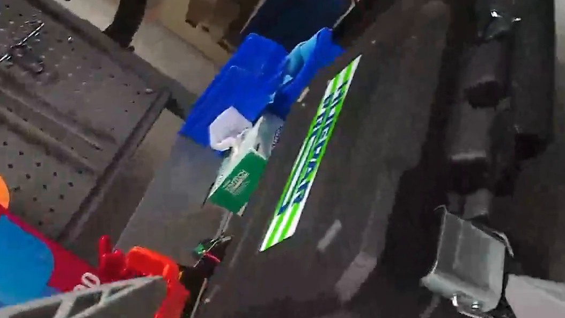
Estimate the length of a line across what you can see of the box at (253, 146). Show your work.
True size ≈ 15.9 cm
Edges: (223, 207), (270, 112)
Size in pixels = sqrt((270 - 223)^2 + (207 - 112)^2) = 106 px
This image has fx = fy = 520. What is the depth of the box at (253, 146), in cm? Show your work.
Distance = focal length * true size / size in pixels = 520 * 15.9 / 106 = 78.0 cm
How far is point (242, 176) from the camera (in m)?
0.751
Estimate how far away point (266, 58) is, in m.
0.777
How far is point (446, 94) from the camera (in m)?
0.272
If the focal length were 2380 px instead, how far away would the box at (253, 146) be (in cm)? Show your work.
Distance = focal length * true size / size in pixels = 2380 * 15.9 / 106 = 357.0 cm
